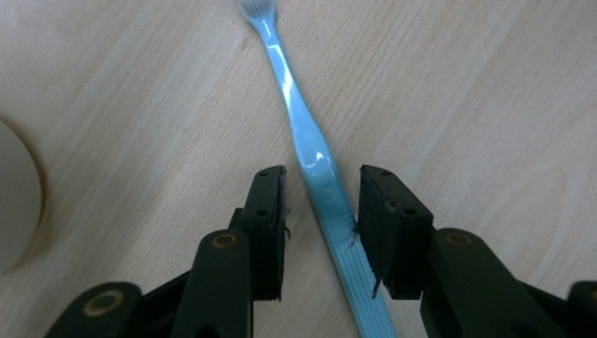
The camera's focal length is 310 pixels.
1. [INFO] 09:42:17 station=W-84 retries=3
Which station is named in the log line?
Station W-84
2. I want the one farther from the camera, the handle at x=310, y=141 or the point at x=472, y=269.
handle at x=310, y=141
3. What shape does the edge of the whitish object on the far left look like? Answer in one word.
Round
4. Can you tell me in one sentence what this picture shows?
A black two-fingered gripper is positioned over a light blue toothbrush lying on a pale wood-grain surface, with part of a whitish rounded object at the left edge.
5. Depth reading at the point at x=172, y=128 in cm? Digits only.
11.1
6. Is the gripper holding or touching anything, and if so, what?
The gripper's jaws are open on either side of the toothbrush, and it doesn't appear to be gripping it.
